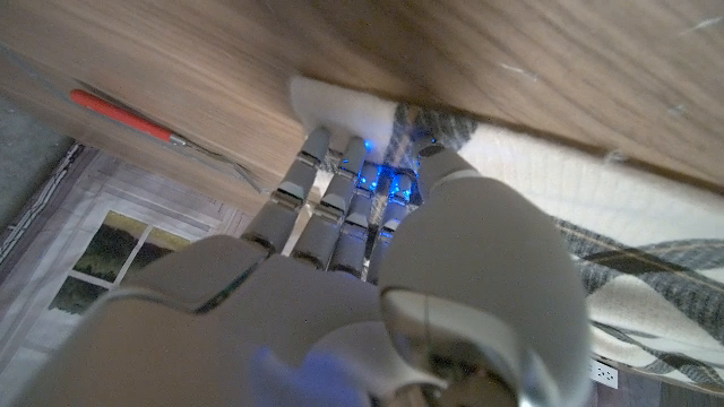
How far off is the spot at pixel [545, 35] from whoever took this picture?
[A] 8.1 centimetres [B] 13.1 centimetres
A
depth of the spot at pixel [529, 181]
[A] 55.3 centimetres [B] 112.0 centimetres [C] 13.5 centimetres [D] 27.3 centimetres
C
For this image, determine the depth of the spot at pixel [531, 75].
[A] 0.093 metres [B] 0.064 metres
A
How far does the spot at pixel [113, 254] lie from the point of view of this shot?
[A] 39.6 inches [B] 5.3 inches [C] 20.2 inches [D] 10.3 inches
C
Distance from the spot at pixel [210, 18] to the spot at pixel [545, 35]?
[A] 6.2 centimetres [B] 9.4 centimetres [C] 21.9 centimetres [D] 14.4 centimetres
D
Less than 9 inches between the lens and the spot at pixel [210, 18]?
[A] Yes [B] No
A
